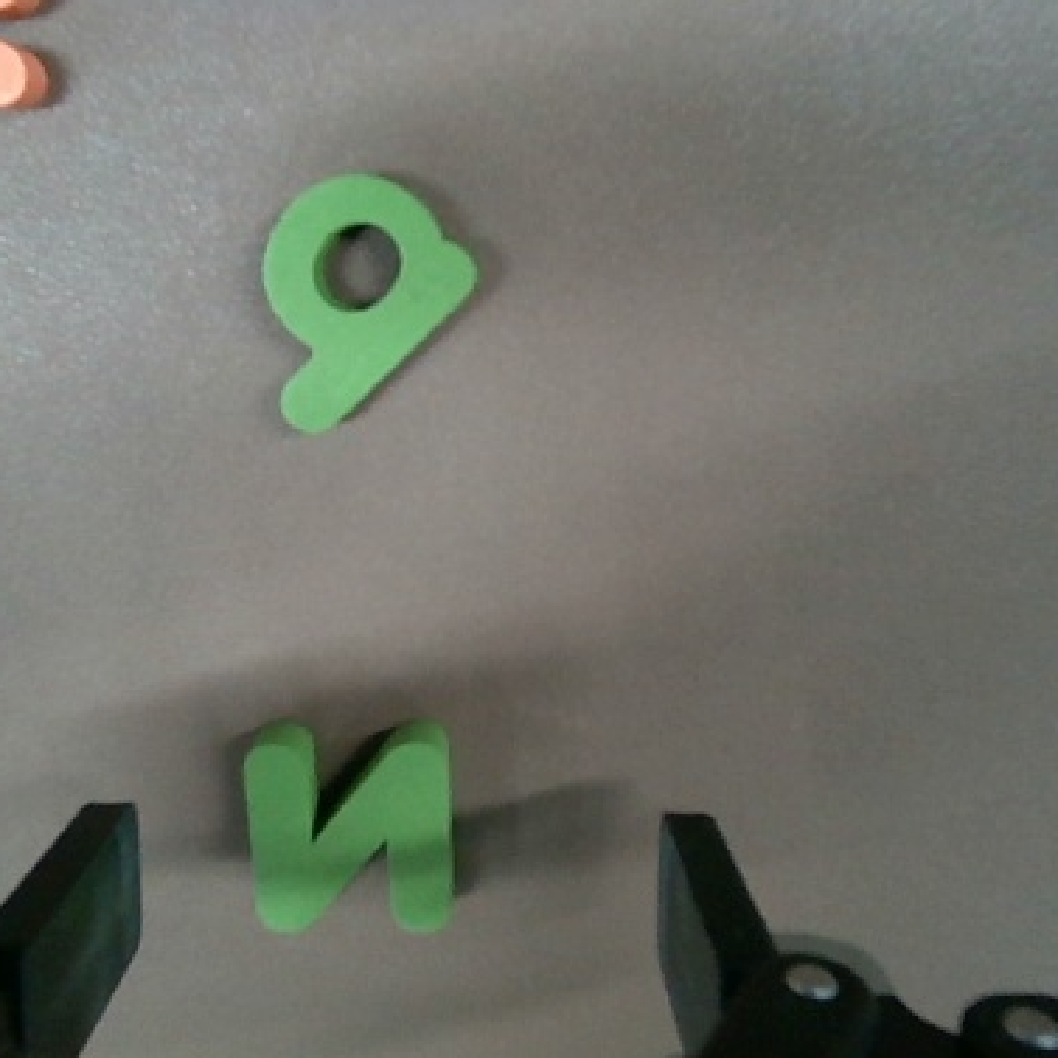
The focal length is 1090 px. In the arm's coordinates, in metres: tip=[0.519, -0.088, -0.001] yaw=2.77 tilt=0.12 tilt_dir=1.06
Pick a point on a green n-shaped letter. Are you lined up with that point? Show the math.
Green n-shaped letter: at (310, 851)
Going straight down, the gripper lands at: (397, 880)
Gap right in the picture: about -0.013 m
Gap up in the picture: about 0.006 m
Picture right, in the arm's axes = (cos(yaw), sin(yaw)) = (cos(2.77), sin(2.77)) = (-0.932, 0.363)
Picture up, in the arm's axes = (-sin(yaw), cos(yaw)) = (-0.363, -0.932)
Move = gap right * picture right + gap up * picture up = -0.013 * (-0.932, 0.363) + 0.006 * (-0.363, -0.932) = (0.010, -0.010) m
New position = tip + move = (0.519, -0.088) + (0.010, -0.010) = (0.529, -0.098) m
Distance to move = sqrt(0.010^2 + (-0.010)^2) = 0.014 m
Lined up (within 0.02 m)? 0.014 < 0.02, so yes
